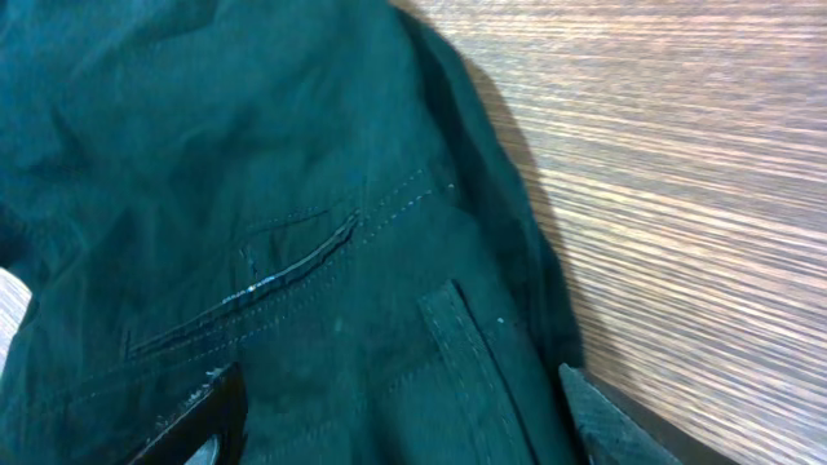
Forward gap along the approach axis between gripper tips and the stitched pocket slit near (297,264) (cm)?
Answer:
7.7
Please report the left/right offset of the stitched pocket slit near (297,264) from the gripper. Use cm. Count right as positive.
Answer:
-4.6
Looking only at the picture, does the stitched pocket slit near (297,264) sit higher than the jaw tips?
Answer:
yes
